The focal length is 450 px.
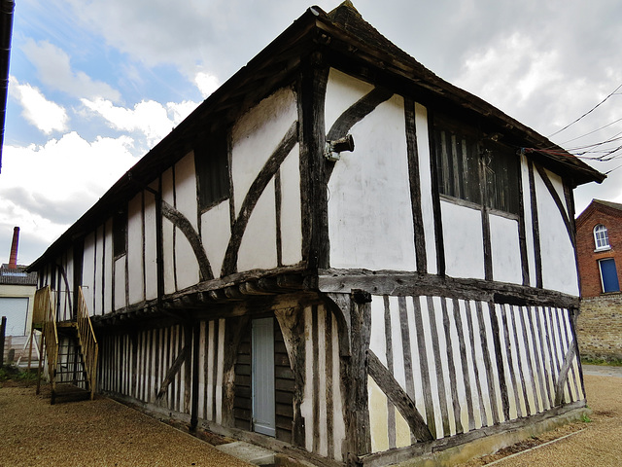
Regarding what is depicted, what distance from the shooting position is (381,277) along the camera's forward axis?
5.16 metres

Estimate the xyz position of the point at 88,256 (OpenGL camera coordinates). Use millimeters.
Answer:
(-5905, -607, -12023)

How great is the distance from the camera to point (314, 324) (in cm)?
520

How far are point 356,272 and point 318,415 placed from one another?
164cm

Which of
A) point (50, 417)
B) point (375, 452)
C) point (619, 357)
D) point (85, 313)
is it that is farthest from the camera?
point (619, 357)

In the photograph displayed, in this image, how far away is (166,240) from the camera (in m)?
8.08

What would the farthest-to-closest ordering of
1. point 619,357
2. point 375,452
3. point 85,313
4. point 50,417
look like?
point 619,357 > point 85,313 > point 50,417 > point 375,452

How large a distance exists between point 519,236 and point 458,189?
1.78 meters

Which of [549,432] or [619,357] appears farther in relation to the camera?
[619,357]

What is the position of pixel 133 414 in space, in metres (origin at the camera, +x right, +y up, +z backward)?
(-3.45, -3.53, -8.80)

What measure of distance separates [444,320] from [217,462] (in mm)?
3282

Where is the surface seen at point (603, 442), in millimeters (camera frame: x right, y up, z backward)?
(3989, -2847, -6176)

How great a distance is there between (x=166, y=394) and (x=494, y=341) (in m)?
5.93

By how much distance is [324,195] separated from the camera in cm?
484

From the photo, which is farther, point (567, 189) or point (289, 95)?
point (567, 189)

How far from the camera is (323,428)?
491cm

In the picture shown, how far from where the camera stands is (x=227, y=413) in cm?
668

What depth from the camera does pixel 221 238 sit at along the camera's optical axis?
6.40m

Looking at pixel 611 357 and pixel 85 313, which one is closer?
pixel 85 313

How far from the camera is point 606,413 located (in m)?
8.30

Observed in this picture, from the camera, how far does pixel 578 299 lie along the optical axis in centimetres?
877

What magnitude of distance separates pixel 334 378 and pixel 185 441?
9.93 ft

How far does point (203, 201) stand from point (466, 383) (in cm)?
456
